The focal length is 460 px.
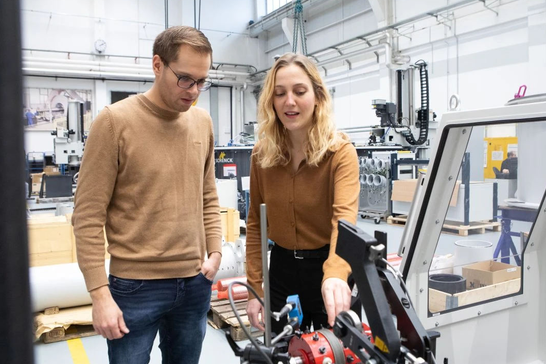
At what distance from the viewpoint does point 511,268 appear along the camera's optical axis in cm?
209

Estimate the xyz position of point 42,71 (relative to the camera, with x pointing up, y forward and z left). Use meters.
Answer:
(2.72, 11.42, 5.65)

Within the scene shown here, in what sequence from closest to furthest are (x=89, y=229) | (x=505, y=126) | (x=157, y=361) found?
(x=89, y=229) → (x=505, y=126) → (x=157, y=361)

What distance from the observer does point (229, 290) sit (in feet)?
3.49

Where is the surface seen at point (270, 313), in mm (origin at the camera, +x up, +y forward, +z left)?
(-318, 1113, 5)

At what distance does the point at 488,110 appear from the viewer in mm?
1446

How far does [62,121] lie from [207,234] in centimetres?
1182

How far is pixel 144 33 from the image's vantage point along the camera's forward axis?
12884 millimetres

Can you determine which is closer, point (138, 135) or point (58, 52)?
point (138, 135)

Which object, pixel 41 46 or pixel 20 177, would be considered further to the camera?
pixel 41 46

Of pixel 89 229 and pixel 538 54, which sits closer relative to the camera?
pixel 89 229

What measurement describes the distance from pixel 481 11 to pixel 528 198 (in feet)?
22.7

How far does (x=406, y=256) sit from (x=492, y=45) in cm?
737

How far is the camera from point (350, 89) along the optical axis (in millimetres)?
11160

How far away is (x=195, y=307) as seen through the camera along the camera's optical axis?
1.65 meters

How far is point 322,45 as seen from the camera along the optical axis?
40.4 feet

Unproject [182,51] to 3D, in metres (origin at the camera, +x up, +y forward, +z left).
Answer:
(0.41, 1.45, 0.28)

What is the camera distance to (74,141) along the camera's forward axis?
8.46m

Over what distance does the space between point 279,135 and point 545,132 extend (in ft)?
4.11

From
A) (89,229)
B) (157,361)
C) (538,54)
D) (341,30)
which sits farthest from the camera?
(341,30)

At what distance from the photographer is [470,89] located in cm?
815

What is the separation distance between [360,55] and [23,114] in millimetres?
10988

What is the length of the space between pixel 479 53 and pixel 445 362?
25.7 ft
